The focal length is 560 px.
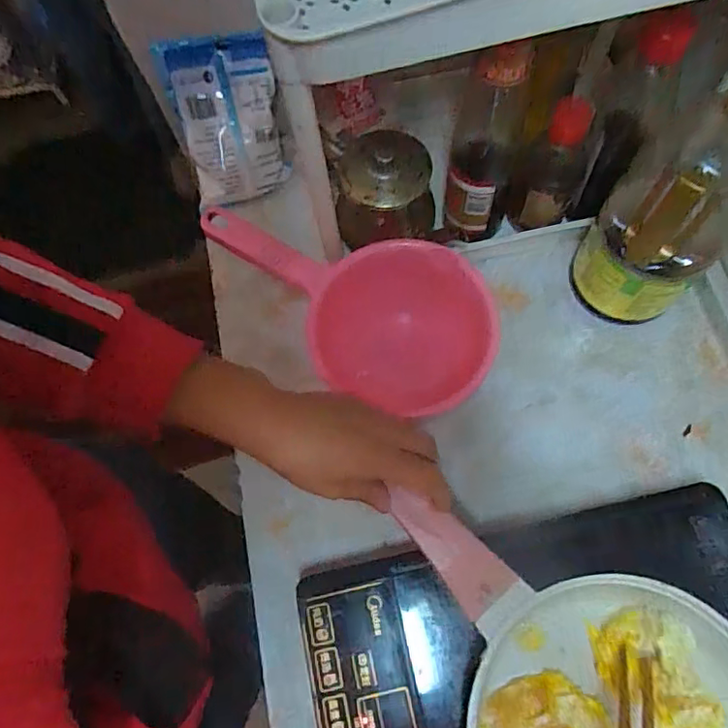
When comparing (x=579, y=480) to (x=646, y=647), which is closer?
(x=646, y=647)

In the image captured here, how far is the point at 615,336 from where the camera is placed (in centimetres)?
54.0

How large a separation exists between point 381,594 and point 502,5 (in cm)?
39.8

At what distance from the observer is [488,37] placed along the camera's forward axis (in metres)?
0.313

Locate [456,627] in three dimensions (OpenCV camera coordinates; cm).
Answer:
(6.8, 19.4, 41.2)

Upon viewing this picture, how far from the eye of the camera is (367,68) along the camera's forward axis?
1.043ft

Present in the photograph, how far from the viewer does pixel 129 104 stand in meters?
1.430

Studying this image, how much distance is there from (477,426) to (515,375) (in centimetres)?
6.0

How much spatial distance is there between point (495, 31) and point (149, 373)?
0.887 ft

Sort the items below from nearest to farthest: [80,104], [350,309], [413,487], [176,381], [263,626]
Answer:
[176,381] → [413,487] → [263,626] → [350,309] → [80,104]

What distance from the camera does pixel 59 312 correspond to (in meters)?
0.287

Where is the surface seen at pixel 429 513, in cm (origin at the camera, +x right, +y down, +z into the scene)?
(4.6, 10.5, 39.1)

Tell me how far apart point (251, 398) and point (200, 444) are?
0.662ft

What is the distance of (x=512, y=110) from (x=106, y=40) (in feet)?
4.019

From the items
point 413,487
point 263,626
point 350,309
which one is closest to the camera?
point 413,487

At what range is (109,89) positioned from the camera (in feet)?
4.655

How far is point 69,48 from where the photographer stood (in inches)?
53.56

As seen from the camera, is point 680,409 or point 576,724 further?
point 680,409

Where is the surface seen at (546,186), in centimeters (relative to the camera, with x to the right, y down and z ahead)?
(17.0, -16.6, 51.5)

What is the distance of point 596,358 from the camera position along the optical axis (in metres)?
0.536

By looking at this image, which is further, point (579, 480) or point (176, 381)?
point (579, 480)

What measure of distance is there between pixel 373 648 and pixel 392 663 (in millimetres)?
17

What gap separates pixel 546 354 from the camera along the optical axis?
1.763 ft
